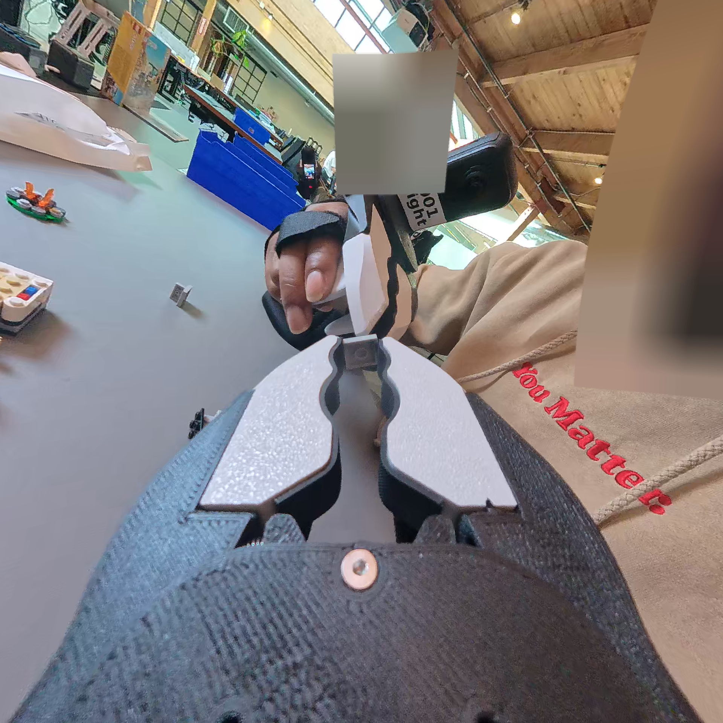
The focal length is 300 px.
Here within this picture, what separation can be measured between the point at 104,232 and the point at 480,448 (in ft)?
1.201

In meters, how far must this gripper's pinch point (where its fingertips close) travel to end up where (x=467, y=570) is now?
0.105

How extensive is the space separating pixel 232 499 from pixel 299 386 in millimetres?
40

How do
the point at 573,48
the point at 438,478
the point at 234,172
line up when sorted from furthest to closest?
the point at 573,48, the point at 234,172, the point at 438,478

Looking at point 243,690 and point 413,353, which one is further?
point 413,353

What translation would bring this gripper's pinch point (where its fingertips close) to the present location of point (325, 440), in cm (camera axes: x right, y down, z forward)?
(-0.9, 2.9, -6.6)

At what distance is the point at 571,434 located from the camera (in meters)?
0.209

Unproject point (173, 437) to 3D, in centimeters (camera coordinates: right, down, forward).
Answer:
(-11.0, 4.4, 17.7)

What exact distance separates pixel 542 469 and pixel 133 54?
1.216 meters

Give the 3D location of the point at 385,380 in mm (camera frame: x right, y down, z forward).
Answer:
(8, 6, 100)

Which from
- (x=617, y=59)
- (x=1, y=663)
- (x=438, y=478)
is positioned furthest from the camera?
(x=617, y=59)

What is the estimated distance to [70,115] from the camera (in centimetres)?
34.4

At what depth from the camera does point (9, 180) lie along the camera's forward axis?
0.829 feet

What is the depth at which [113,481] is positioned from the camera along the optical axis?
0.143 metres

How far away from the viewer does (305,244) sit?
17.8 centimetres

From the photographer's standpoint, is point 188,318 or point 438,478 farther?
point 188,318

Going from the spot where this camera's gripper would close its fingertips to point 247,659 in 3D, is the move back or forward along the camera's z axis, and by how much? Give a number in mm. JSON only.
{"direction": "back", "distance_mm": 104}

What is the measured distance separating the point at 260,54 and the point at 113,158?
674.2cm

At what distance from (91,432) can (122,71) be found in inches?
43.08

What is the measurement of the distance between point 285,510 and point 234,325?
0.270 metres

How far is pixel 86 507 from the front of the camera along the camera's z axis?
130 millimetres

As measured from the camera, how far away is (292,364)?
107mm

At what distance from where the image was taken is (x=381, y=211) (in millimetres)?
199

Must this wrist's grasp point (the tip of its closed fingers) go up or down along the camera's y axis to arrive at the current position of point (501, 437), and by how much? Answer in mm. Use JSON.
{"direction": "down", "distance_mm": 29}

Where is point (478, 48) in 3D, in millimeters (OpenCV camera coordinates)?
(1374, -3687, 3576)

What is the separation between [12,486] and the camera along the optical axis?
12.0cm

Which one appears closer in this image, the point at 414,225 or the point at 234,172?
the point at 414,225
